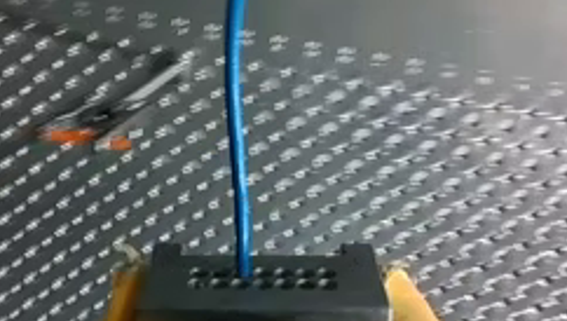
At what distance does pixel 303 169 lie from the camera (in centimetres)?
43.7

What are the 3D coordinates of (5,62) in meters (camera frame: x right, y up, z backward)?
(-0.172, 0.061, -0.435)

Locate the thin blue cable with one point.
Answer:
(240, 132)

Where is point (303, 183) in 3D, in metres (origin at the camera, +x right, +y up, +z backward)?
(0.012, -0.015, -0.440)

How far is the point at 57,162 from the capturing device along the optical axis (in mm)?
451

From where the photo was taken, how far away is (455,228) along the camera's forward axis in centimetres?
43.9

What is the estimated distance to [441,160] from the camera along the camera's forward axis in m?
0.43

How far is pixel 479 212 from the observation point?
1.425 feet

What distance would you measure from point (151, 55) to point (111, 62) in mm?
25

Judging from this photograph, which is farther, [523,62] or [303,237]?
[303,237]

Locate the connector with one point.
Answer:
(263, 308)

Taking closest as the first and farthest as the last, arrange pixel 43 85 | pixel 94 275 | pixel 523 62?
pixel 523 62 < pixel 43 85 < pixel 94 275

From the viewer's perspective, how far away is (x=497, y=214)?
0.43 meters

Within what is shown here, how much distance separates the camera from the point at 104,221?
46.0 cm

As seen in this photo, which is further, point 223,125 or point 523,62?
point 223,125

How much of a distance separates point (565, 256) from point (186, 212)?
9.31 inches

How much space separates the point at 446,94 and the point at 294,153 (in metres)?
0.10

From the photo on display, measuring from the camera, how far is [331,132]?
429 mm

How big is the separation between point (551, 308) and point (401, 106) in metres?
0.16
